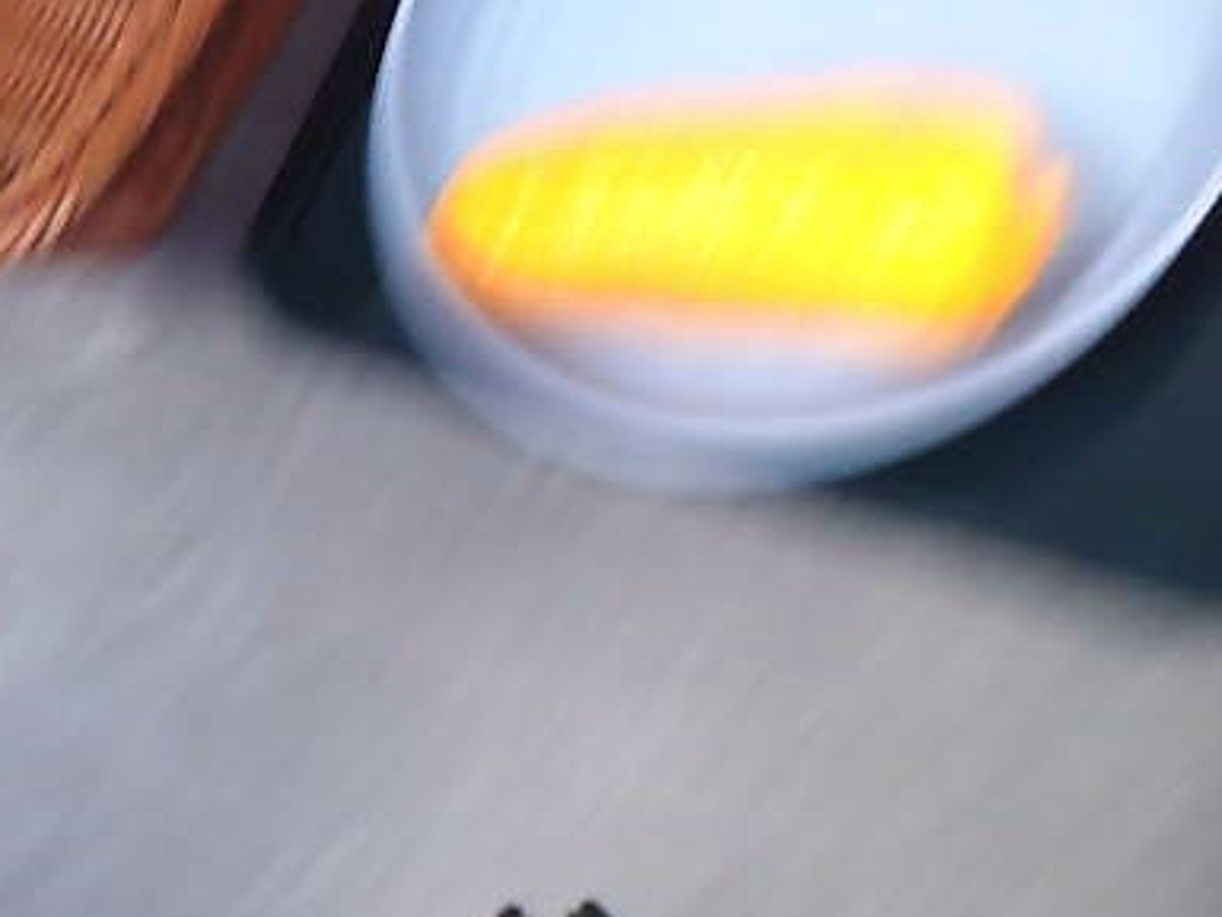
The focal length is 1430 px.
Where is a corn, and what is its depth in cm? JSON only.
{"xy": [883, 218], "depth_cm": 27.6}
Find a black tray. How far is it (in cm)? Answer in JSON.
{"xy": [1194, 456], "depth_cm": 28.7}
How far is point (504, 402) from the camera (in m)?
0.347
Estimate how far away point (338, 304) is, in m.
0.369
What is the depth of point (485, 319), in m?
0.330
